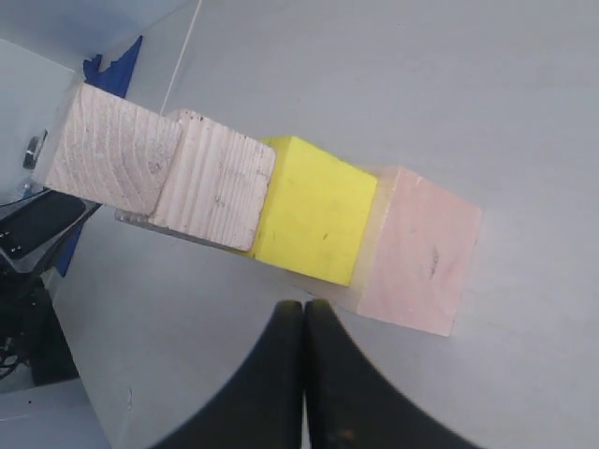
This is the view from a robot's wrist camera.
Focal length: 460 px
> I need the depth offset of point (51,382) relative to point (36,332), please. (Unit: cm) Round it.
19 cm
> Checking: how far is point (488,419) from my camera right now? (Unit: cm) Round it.
25 cm
> Give me the range from the camera to point (245,45). (Unit: cm) Round it.
63 cm
> distance from camera to point (568,210)? (Unit: cm) Round it.
25 cm
> So which is further, point (173,92) or point (57,393)?
Point (57,393)
